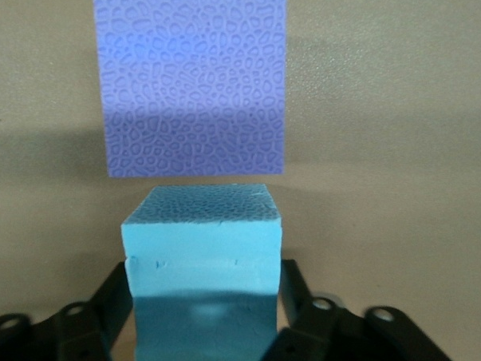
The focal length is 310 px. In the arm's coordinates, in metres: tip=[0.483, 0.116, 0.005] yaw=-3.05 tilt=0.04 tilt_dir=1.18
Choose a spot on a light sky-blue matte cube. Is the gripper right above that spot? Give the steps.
Light sky-blue matte cube: pixel (202, 250)
Where the gripper would land: (209, 283)
Error right in the image ≈ 0.001 m
Error up in the image ≈ 0.036 m
Image right, in the arm's axes = (cos(yaw), sin(yaw)) = (cos(-3.05), sin(-3.05)) = (-0.996, -0.091)
Image up, in the arm's axes = (-sin(yaw), cos(yaw)) = (0.091, -0.996)
Move = error right * image right + error up * image up = 0.001 * (-0.996, -0.091) + 0.036 * (0.091, -0.996) = (0.002, -0.036) m
Target = tip + move = (0.483, 0.116) + (0.002, -0.036) = (0.485, 0.080) m
Distance to move = sqrt(0.002^2 + (-0.036)^2) = 0.036 m
Lined up (within 0.02 m)? 0.036 >= 0.02, so no
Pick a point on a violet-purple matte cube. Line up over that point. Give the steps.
Violet-purple matte cube: pixel (189, 82)
Where the gripper would land: (209, 283)
Error right in the image ≈ 0.001 m
Error up in the image ≈ 0.095 m
Image right, in the arm's axes = (cos(yaw), sin(yaw)) = (cos(-3.05), sin(-3.05)) = (-0.996, -0.091)
Image up, in the arm's axes = (-sin(yaw), cos(yaw)) = (0.091, -0.996)
Move = error right * image right + error up * image up = 0.001 * (-0.996, -0.091) + 0.095 * (0.091, -0.996) = (0.008, -0.095) m
Target = tip + move = (0.483, 0.116) + (0.008, -0.095) = (0.491, 0.021) m
Distance to move = sqrt(0.008^2 + (-0.095)^2) = 0.095 m
Already lined up (within 0.02 m)? 0.095 >= 0.02, so no
